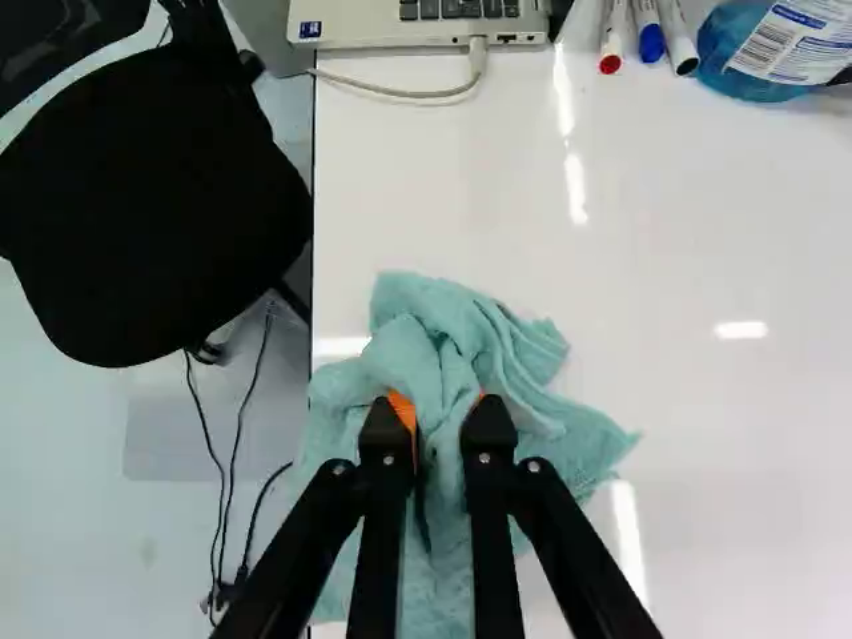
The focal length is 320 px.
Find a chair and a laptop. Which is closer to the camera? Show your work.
Chair: pixel (155, 220), depth ≈ 47.2 cm
Laptop: pixel (388, 23), depth ≈ 25.9 cm
Comparison: 25.9 < 47.2
Answer: laptop
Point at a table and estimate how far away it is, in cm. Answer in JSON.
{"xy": [746, 467], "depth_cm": 20.0}
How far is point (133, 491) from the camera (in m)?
0.932
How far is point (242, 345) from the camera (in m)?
1.008
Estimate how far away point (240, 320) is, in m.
1.023
